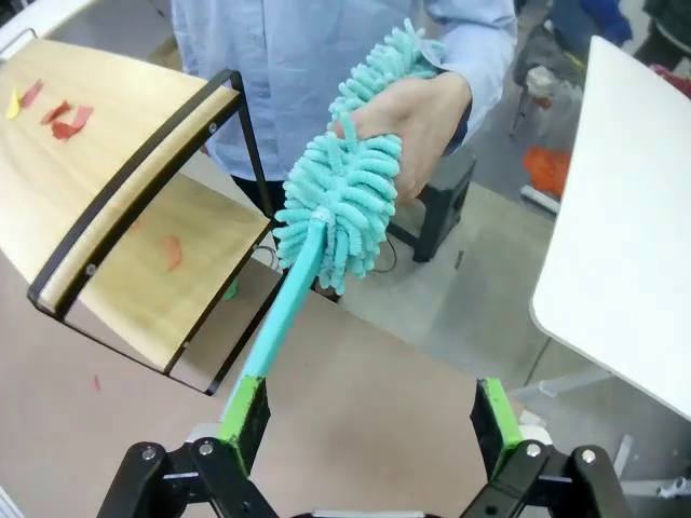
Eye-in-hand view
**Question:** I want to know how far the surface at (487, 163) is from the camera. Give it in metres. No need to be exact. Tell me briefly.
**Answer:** Depth: 1.8 m.

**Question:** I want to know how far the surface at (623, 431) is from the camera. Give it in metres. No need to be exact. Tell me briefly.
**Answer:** Depth: 1.2 m.

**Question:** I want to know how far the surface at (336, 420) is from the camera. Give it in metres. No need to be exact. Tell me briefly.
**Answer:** Depth: 0.5 m.

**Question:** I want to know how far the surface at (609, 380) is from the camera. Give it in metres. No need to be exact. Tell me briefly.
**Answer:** Depth: 1.3 m.

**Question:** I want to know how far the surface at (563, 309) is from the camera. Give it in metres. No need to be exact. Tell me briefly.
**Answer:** Depth: 0.6 m.

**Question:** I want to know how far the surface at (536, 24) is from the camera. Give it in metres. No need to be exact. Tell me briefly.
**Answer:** Depth: 1.4 m.

